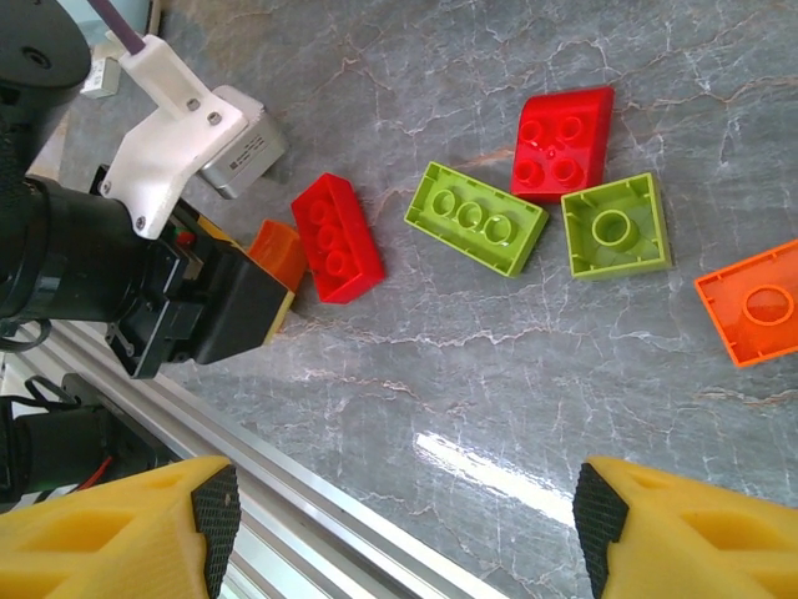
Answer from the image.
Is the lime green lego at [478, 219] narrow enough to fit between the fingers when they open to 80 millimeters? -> Yes.
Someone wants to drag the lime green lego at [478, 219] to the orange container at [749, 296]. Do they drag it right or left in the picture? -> right
